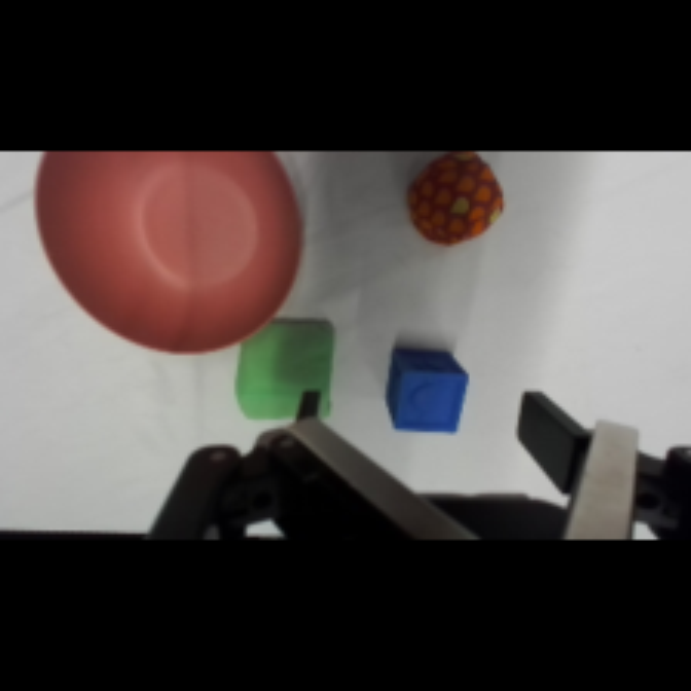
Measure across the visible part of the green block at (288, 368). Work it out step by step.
Real size ≈ 7.7 cm
Edge pixels: (239, 368), (331, 368)
Size in pixels = 331 - 239 = 92 px
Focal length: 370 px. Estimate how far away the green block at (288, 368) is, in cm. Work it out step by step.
Depth = focal length * real size / size in pixels = 370 * 7.7 / 92 = 31.0 cm
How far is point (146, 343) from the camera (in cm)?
27.5
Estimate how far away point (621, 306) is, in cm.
34.6
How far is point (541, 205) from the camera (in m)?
0.313
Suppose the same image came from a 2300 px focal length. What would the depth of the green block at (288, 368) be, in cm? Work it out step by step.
Depth = focal length * real size / size in pixels = 2300 * 7.7 / 92 = 192.5 cm
